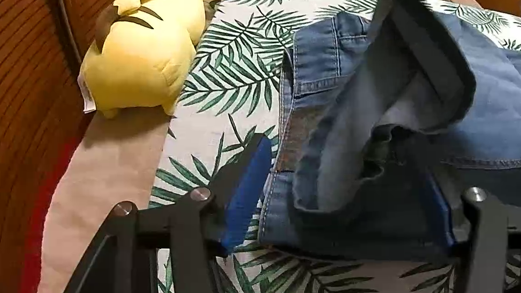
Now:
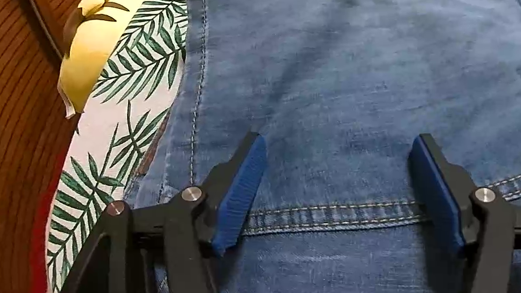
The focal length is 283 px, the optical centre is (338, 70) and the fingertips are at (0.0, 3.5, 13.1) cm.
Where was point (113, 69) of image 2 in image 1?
[202, 84]
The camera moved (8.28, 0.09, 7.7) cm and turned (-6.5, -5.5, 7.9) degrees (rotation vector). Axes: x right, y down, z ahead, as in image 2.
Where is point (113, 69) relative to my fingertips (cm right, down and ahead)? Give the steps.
Match in image 1: (202, 84)
Lens distortion: too large to triangulate
Depth ≈ 18.0 cm
Right of the camera ≈ -18.7 cm
Down from the camera ≈ -0.1 cm
From the fingertips = (right, down, depth) − fingertips = (-18.7, -0.1, 18.0) − (0.0, 3.5, 13.1) = (-18.7, -3.6, 4.9) cm
Between the fingers? no
